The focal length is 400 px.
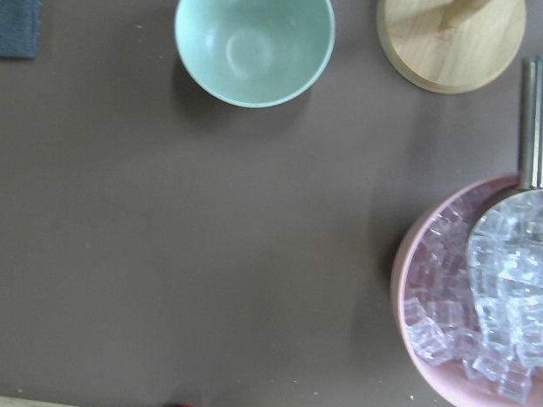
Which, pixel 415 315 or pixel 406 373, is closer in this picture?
pixel 415 315

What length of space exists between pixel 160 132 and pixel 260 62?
0.117 m

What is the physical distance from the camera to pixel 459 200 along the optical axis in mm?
322

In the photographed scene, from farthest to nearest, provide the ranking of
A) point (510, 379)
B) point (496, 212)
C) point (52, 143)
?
1. point (52, 143)
2. point (510, 379)
3. point (496, 212)

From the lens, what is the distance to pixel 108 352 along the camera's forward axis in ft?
1.278

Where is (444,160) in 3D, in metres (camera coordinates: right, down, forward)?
(0.175, -0.043, 0.405)

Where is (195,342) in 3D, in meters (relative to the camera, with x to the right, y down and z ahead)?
(-0.074, 0.135, 0.394)

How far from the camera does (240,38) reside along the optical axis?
1.265 ft

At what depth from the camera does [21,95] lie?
385 millimetres

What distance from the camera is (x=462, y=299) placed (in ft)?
1.128

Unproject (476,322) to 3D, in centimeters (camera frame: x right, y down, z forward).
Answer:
(17.2, 10.1, 33.8)

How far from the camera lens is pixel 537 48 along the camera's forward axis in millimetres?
410

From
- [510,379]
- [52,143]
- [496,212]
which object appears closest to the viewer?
[496,212]

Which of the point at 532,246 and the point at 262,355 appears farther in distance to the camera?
the point at 262,355

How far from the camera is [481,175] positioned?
16.02 inches

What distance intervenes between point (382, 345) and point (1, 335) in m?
0.369

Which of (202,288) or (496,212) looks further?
(202,288)

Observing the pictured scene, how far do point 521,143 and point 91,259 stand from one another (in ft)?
1.242

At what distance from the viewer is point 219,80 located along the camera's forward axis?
37.1cm

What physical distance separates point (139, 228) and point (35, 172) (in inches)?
4.44

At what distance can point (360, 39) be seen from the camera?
0.401 metres

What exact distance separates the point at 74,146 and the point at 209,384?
265 mm

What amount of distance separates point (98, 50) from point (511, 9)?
0.408 m
